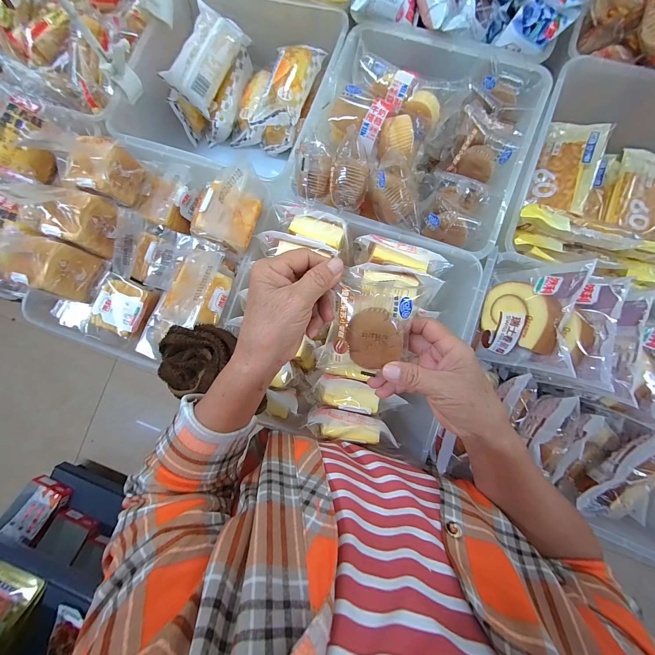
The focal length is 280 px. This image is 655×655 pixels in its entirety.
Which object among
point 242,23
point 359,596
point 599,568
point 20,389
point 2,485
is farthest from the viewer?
point 20,389

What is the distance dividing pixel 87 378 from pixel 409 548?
164.5cm

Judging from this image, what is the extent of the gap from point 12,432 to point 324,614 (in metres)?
1.653

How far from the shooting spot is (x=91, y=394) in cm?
133.2

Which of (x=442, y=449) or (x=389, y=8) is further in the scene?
(x=389, y=8)

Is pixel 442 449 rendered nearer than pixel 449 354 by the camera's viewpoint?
No

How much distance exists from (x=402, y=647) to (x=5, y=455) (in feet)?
5.469

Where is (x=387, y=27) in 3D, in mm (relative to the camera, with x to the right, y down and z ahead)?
(81, -405, 382)

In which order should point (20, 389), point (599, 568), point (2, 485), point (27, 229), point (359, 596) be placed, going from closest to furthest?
point (359, 596), point (599, 568), point (27, 229), point (2, 485), point (20, 389)

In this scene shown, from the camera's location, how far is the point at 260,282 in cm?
21.6

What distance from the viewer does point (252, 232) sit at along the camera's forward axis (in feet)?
1.189

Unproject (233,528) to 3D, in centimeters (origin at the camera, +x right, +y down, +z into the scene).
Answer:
(-6.4, 13.6, 19.1)

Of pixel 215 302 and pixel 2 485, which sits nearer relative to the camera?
pixel 215 302

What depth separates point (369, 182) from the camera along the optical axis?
362 mm

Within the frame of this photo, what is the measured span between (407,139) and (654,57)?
0.288m

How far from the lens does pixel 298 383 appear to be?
42.0cm

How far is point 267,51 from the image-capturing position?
18.50 inches

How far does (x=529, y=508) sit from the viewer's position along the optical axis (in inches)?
9.55

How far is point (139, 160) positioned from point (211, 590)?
0.470 m

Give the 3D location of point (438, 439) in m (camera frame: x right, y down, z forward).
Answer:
(0.122, 0.123, 0.310)

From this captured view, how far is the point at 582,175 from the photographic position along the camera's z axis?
1.364 feet

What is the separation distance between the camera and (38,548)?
0.797 metres

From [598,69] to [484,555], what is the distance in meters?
0.564
